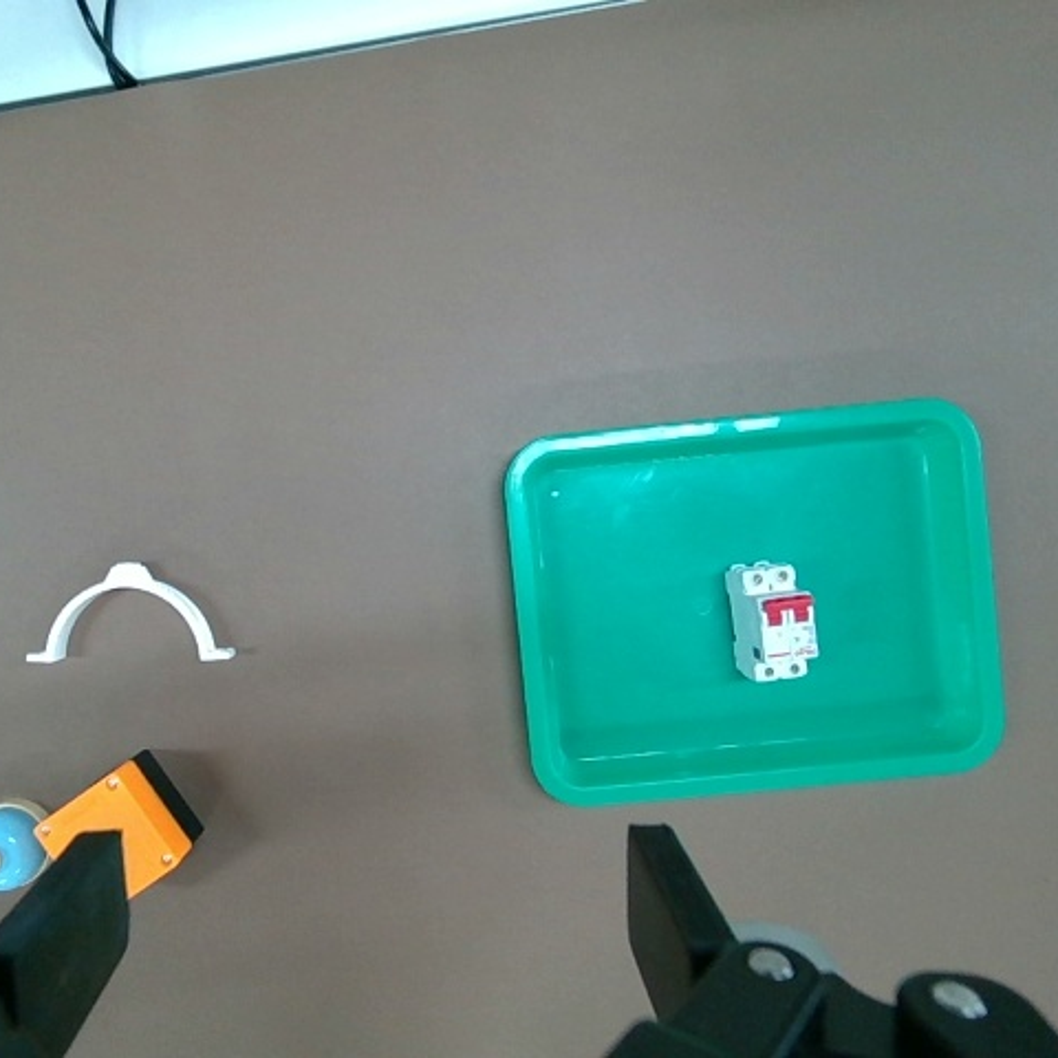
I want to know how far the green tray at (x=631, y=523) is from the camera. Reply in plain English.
The green tray at (x=631, y=523) lies at roughly 63 cm from the camera.
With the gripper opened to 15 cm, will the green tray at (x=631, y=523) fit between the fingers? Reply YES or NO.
NO.
